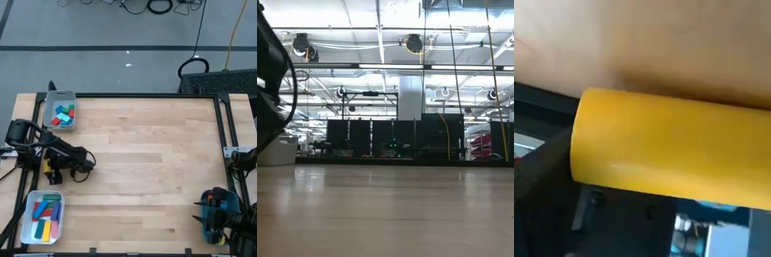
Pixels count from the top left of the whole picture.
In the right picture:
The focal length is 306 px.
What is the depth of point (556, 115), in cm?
12.6
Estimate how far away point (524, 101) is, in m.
0.12
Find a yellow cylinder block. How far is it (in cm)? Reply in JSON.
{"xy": [684, 149], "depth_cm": 7.6}
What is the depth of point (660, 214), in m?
0.13
